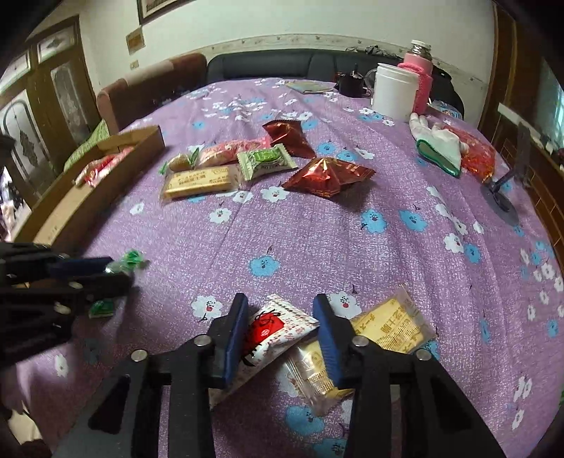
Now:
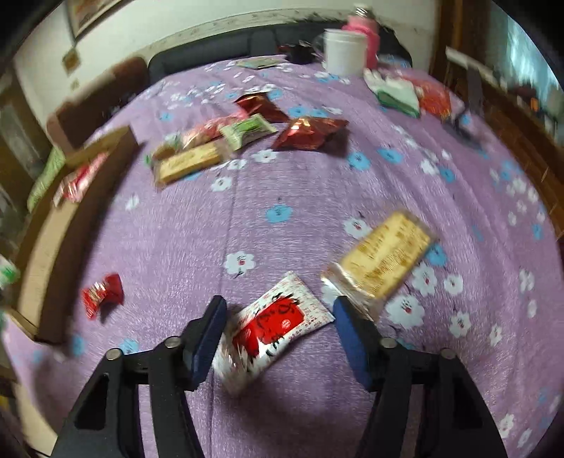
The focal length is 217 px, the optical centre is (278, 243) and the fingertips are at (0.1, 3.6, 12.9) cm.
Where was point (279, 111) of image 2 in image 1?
[305, 144]
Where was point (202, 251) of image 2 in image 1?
[178, 283]
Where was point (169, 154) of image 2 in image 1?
[183, 168]
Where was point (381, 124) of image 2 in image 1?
[413, 180]
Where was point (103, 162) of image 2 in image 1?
[125, 156]
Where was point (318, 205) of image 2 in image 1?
[309, 267]
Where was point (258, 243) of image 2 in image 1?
[231, 294]
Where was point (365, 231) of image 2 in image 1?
[351, 312]
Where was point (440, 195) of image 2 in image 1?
[456, 280]
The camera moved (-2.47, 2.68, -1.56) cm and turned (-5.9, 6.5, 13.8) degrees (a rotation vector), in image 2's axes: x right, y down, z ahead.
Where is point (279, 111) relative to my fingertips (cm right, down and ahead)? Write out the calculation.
Match in image 1: (305, 144)
Lens distortion: large, but it has little effect on this depth
Without the rotation = (305, 144) rotated by (5.9, -6.5, -13.8) degrees = (253, 115)
Parallax in x = 253 - 279 = -26 px
Pixels from centre = 253 - 278 = -25 px
Depth = (focal length * move right - pixels from centre * move ahead) / parallax = (217 * (-2.47) - (-25) * (-1.56)) / (-26) = (-535.99 - 39) / (-26) = -574.99 / (-26) = 22.1 cm
Right of the camera ~ 0.0 cm
Down from the camera ~ -15.5 cm
From the fingertips = (right, down, depth) - fingertips = (0.0, -15.5, 22.1) - (0.1, 3.6, 12.9) = (-0.1, -19.1, 9.2) cm
Between the fingers? no
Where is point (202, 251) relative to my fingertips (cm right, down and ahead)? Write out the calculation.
Match in image 1: (178, 283)
Lens distortion: too large to triangulate
Estimated depth ~ 15.2 cm
Right of the camera ~ -5.6 cm
Down from the camera ~ 0.6 cm
From the fingertips = (right, down, depth) - fingertips = (-5.6, 0.6, 15.2) - (0.1, 3.6, 12.9) = (-5.7, -3.0, 2.3) cm
Between the fingers? no
